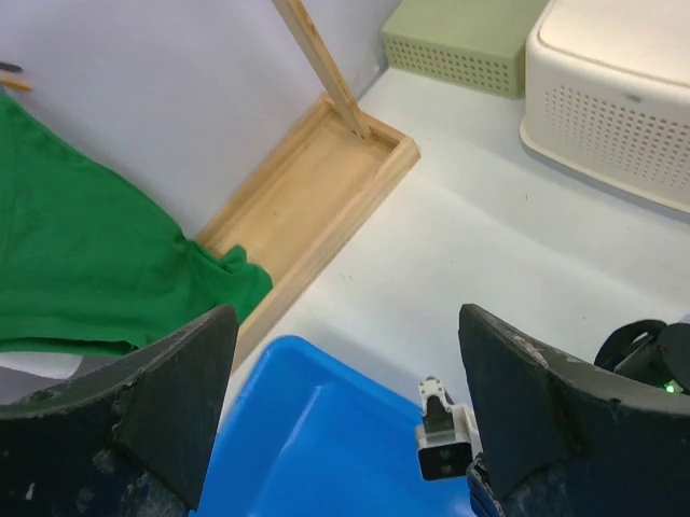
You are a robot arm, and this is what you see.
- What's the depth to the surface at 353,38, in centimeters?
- about 77.8 centimeters
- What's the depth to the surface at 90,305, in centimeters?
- about 50.1 centimeters
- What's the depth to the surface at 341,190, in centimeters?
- about 76.1 centimeters
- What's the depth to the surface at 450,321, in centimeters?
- about 60.0 centimeters
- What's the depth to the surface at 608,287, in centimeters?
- about 53.8 centimeters
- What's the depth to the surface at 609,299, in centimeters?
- about 53.2 centimeters
